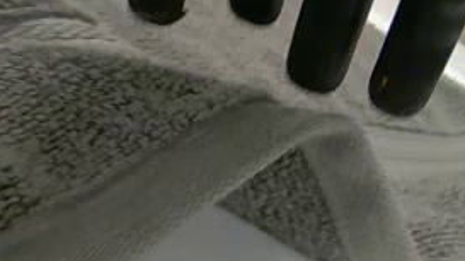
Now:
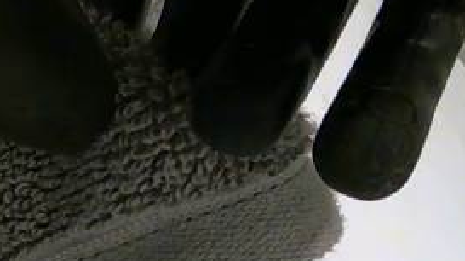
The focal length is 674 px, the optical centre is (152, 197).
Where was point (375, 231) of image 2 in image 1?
out of view
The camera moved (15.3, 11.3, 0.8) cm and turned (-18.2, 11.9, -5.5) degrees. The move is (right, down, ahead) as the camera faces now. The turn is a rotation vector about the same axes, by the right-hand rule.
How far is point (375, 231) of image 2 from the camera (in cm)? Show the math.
Match in image 1: out of view, so can't triangulate
Depth by eye ≈ 31.8 cm
